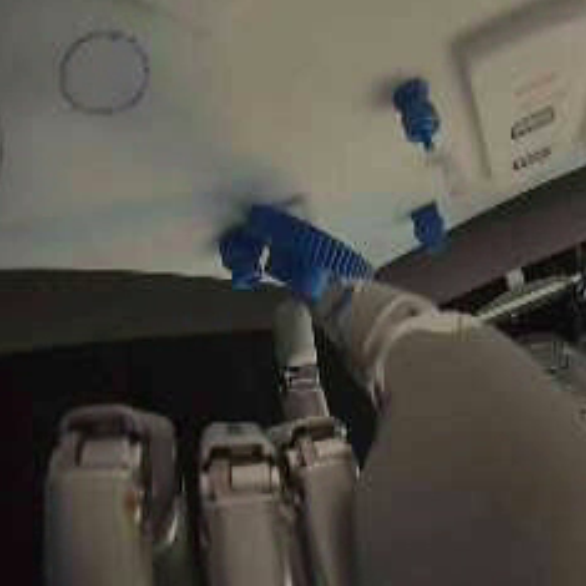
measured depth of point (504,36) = 9cm
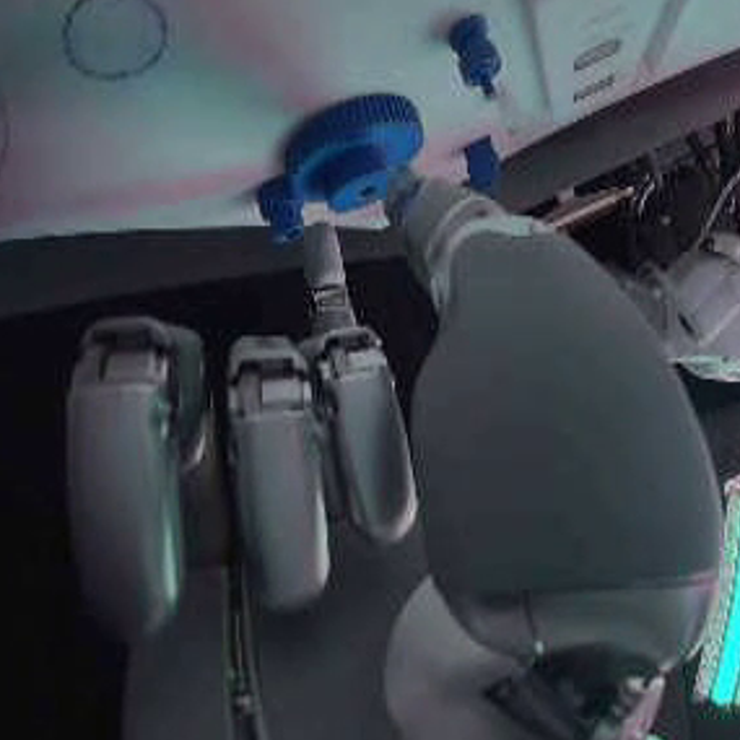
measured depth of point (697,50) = 10cm
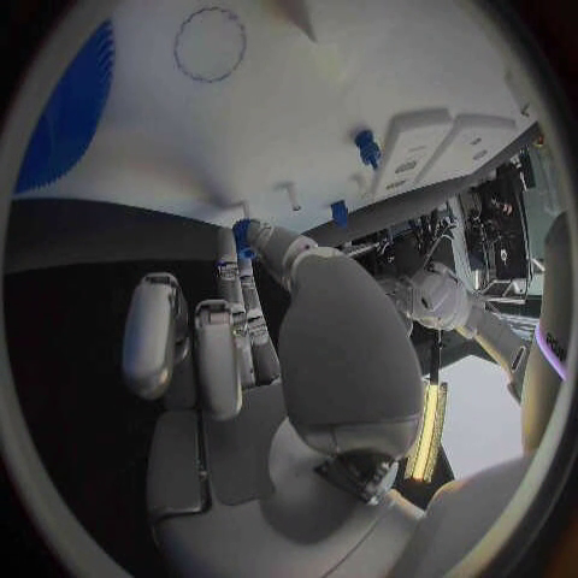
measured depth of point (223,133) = 6cm
